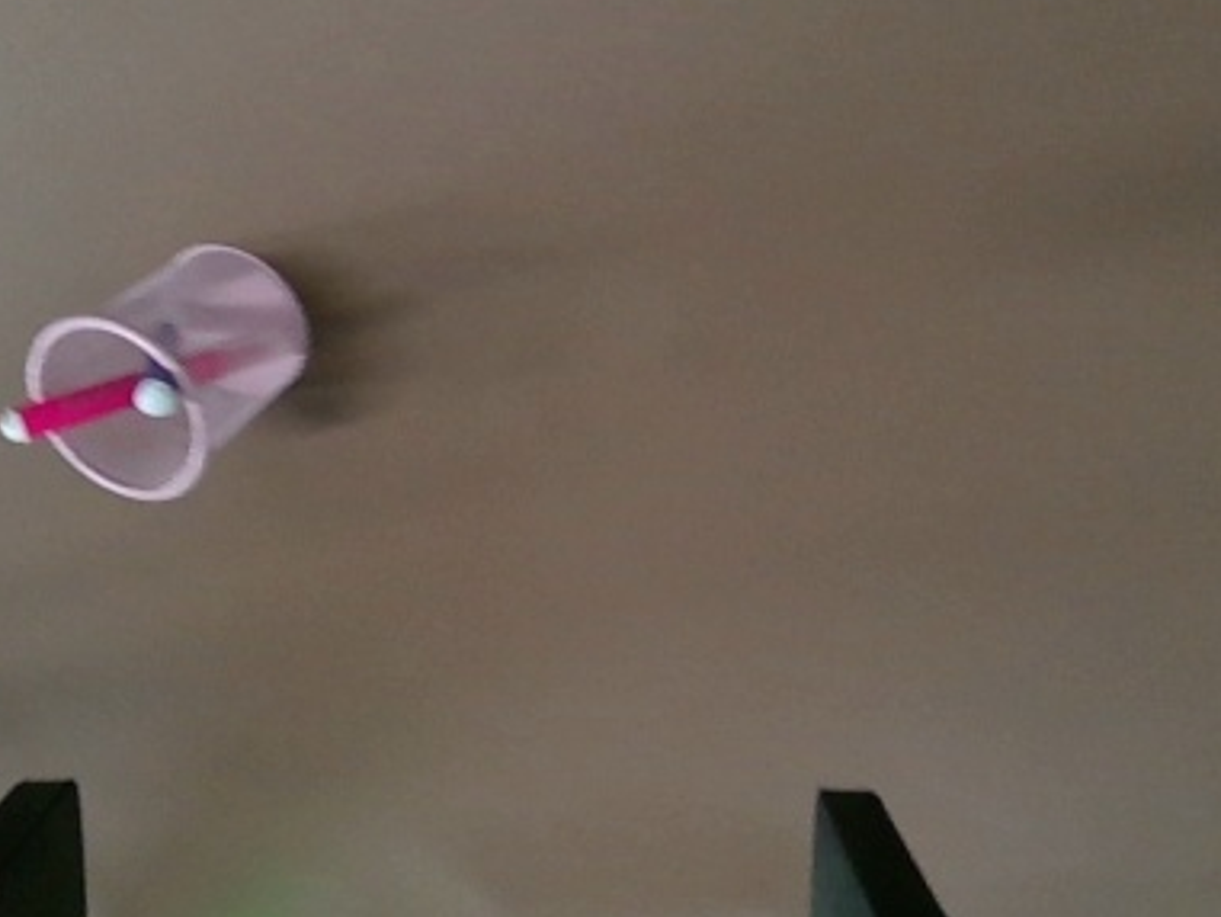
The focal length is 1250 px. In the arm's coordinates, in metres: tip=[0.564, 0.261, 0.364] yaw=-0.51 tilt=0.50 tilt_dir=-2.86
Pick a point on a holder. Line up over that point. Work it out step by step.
Holder: at (174, 367)
Going straight down, the gripper lands at: (849, 112)
Offset right in the picture ~ -0.258 m
Offset up in the picture ~ -0.108 m
Picture right, in the arm's axes = (cos(yaw), sin(yaw)) = (cos(-0.51), sin(-0.51)) = (0.873, -0.488)
Picture up, in the arm's axes = (-sin(yaw), cos(yaw)) = (0.488, 0.873)
Move = offset right * picture right + offset up * picture up = -0.258 * (0.873, -0.488) + (-0.108) * (0.488, 0.873) = (-0.278, 0.032) m
Target = tip + move = (0.564, 0.261) + (-0.278, 0.032) = (0.286, 0.293) m
Distance to move = sqrt((-0.278)**2 + 0.032**2) = 0.280 m
Lined up before the move (within 0.02 m)? 0.280 >= 0.02, so no
